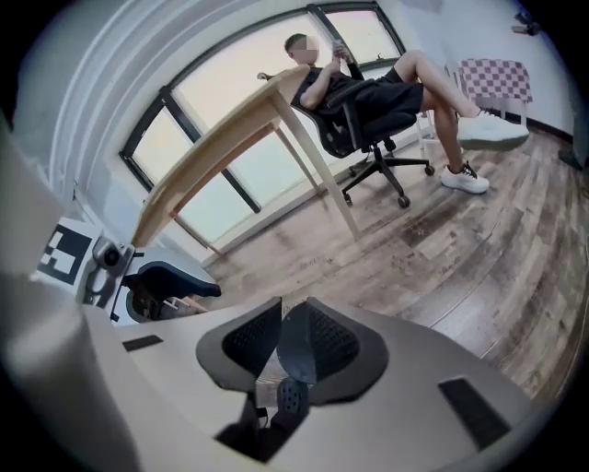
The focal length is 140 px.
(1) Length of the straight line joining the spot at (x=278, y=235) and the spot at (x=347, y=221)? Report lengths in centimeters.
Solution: 62.7
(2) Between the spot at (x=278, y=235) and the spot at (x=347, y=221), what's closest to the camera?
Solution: spot at (x=347, y=221)
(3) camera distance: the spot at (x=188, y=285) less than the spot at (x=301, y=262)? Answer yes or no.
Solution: yes
